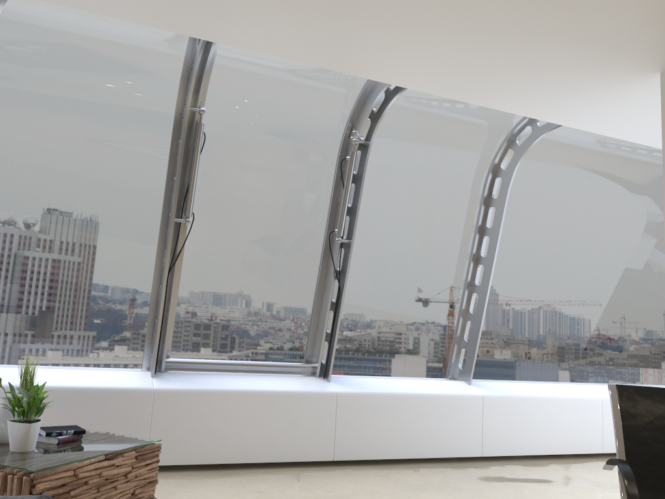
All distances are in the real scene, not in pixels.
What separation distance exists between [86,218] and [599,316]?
218 inches

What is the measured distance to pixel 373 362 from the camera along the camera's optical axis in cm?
572

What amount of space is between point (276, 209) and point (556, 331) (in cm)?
354

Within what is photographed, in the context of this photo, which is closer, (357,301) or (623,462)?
(623,462)

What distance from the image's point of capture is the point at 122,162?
15.1ft

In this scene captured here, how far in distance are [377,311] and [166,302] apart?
6.58 ft

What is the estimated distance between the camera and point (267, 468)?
4.78 metres

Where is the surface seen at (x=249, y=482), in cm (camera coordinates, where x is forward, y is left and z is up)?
(430, 62, -174)

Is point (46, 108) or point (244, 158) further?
point (244, 158)

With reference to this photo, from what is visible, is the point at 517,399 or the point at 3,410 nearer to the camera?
the point at 3,410

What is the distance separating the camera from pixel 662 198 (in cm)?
662

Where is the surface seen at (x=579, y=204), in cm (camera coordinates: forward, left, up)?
(628, -269, 49)

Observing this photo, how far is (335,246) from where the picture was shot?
5.18m

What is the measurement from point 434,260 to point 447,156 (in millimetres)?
1032

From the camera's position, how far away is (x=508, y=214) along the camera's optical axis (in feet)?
19.6

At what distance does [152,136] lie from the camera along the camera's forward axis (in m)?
4.65

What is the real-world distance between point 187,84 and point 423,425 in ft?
11.8

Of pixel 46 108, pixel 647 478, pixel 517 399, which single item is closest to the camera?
pixel 647 478

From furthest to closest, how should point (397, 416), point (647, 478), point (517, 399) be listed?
point (517, 399) > point (397, 416) > point (647, 478)

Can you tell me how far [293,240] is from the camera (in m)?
5.22

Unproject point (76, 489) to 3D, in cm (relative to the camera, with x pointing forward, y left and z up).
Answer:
(289, 129, -120)

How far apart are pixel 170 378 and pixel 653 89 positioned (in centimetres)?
419

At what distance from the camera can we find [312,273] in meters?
5.34
